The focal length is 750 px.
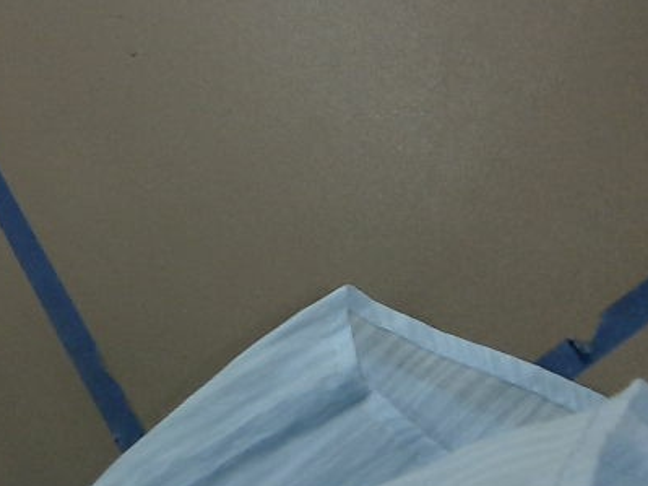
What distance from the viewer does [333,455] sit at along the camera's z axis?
0.730 ft

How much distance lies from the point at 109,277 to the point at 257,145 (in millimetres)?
70

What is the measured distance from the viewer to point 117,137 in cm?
27.8

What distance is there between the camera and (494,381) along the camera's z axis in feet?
0.734

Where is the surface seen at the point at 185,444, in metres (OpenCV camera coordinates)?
(-0.042, 0.061, 0.228)

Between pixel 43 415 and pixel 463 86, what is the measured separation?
180 mm

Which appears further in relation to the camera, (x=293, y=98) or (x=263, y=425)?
(x=293, y=98)

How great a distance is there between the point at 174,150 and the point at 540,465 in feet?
0.520

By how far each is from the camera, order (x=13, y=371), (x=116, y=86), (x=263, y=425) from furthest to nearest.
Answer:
(x=116, y=86), (x=13, y=371), (x=263, y=425)

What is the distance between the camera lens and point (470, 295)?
0.770 feet

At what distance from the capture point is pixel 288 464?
22.4 cm

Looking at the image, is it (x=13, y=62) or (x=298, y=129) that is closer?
(x=298, y=129)

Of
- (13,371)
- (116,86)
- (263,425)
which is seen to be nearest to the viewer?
(263,425)

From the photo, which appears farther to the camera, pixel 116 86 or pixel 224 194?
pixel 116 86

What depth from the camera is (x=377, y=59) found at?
269mm

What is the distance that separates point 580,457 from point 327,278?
89 millimetres

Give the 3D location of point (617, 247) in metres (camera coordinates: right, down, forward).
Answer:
(0.087, 0.001, 0.231)

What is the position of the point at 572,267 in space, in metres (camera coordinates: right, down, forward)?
(0.074, 0.007, 0.231)

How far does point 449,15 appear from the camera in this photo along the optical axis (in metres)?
0.270

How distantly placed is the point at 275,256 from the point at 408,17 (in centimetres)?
10.1

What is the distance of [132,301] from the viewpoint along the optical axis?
25.5cm

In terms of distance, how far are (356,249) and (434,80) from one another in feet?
0.219

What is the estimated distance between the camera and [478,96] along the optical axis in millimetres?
257
